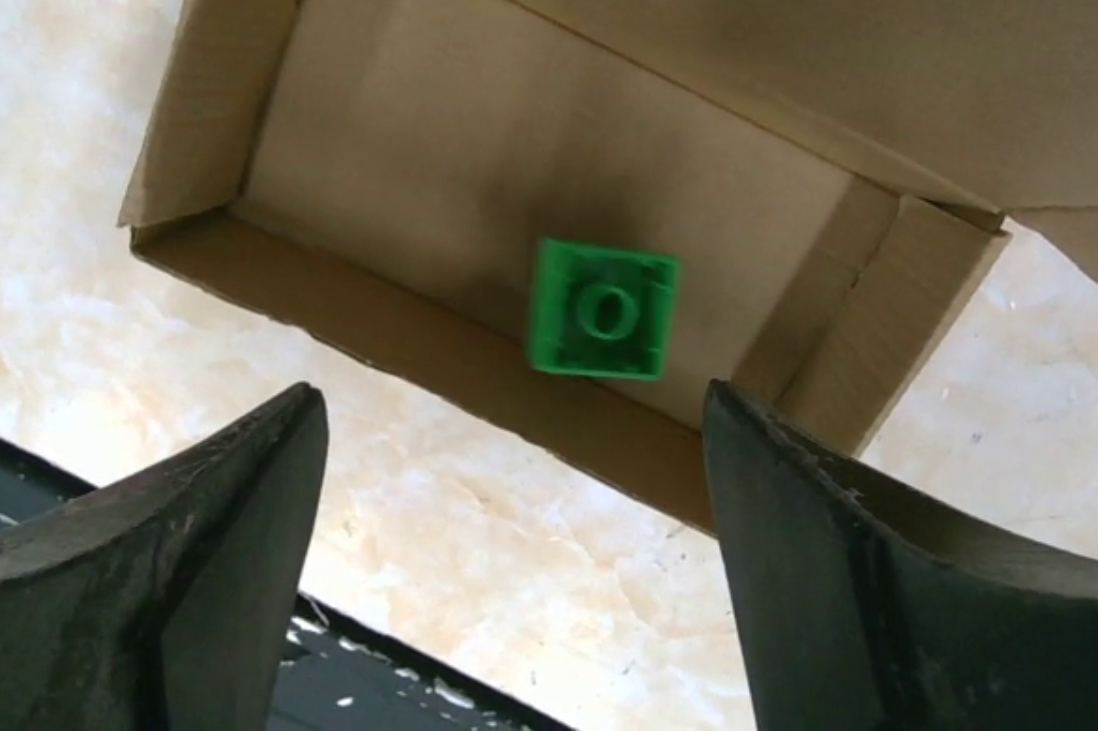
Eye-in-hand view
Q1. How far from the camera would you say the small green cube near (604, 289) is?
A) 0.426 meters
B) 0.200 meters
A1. B

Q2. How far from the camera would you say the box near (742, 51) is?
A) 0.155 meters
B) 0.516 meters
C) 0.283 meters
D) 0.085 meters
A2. A

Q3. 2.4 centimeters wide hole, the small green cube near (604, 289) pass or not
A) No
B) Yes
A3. A

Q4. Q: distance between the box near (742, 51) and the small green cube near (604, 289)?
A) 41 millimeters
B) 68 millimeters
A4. B

